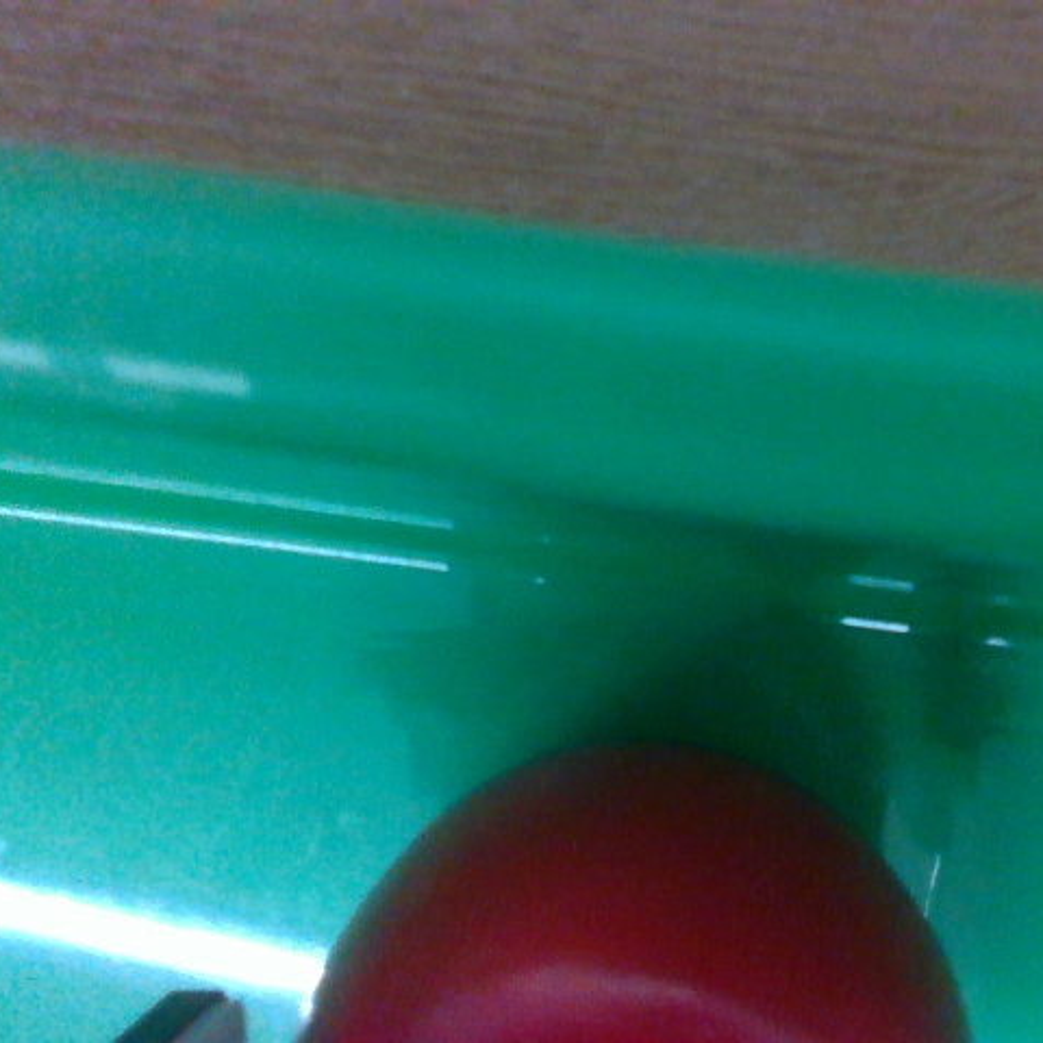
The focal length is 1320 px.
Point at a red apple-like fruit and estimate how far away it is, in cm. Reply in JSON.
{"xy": [639, 891], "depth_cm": 13.4}
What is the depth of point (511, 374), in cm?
6.2
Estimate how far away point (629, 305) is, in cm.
6.2
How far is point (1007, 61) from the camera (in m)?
0.185
